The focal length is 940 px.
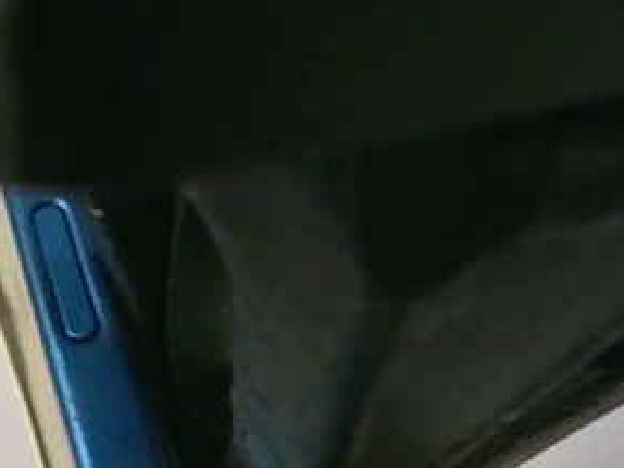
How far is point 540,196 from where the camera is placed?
3.5 centimetres

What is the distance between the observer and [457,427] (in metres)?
0.056

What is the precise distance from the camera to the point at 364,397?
46mm

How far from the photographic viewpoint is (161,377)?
0.282ft

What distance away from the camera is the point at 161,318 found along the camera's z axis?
8.6 centimetres

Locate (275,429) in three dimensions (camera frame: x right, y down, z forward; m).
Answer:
(-0.002, 0.012, 0.058)

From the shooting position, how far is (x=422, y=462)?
6.0cm

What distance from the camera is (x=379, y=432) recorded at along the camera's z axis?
0.051m

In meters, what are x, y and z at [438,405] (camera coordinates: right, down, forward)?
(0.006, 0.009, 0.050)

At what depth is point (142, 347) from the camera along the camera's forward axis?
0.284 feet

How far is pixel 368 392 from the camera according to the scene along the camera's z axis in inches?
1.77

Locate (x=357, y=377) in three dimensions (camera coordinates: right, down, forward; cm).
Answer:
(0.2, 0.7, 4.4)
